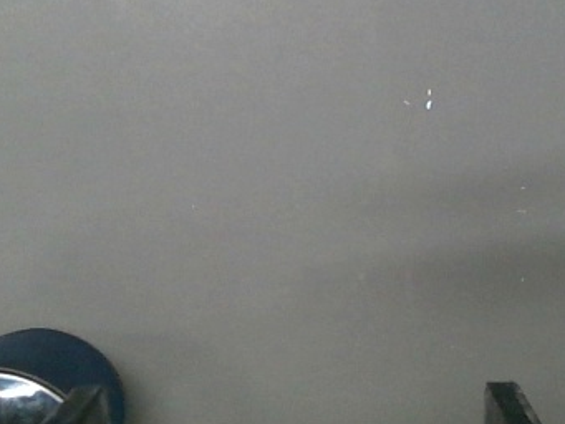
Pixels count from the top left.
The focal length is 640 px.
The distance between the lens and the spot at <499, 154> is 544mm.
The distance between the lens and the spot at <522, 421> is 125mm.
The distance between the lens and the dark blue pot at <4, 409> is 572mm.
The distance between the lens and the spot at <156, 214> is 592mm.
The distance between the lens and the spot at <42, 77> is 567mm.
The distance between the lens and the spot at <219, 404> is 641mm.
